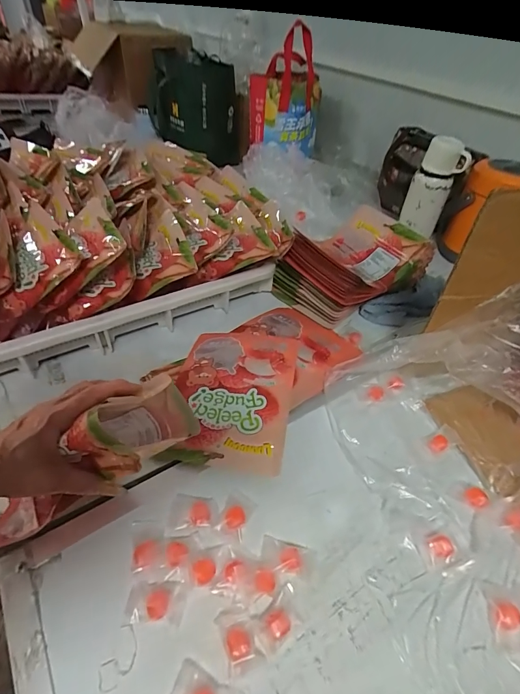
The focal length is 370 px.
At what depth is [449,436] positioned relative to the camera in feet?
1.522

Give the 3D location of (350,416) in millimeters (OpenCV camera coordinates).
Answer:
(120, 92, 490)

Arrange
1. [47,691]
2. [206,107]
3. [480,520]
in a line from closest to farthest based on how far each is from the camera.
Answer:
[47,691], [480,520], [206,107]

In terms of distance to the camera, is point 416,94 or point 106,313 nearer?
point 106,313

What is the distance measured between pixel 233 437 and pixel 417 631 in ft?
0.840

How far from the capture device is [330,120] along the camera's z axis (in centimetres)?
113.6

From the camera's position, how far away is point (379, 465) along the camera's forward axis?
44.7cm

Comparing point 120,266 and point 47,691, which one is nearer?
point 47,691

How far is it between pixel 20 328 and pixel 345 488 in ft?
1.552

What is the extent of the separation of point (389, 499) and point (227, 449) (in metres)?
0.192

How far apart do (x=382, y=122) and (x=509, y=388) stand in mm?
1069

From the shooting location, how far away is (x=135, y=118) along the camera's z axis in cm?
102.0

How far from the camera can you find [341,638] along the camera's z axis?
1.072 feet

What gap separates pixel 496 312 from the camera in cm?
45.8

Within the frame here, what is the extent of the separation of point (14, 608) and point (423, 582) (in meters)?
0.378

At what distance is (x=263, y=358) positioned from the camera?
1.782 feet

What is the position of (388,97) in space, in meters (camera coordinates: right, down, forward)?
(0.392, -0.759, 1.124)

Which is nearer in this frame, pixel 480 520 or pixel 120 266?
pixel 480 520

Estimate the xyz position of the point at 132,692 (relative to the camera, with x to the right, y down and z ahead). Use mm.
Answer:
(-102, 275, 295)

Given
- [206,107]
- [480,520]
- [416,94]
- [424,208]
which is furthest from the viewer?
[416,94]

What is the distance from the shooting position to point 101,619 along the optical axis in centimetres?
32.7

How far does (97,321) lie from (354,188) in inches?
30.31

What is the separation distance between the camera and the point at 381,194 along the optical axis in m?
0.993
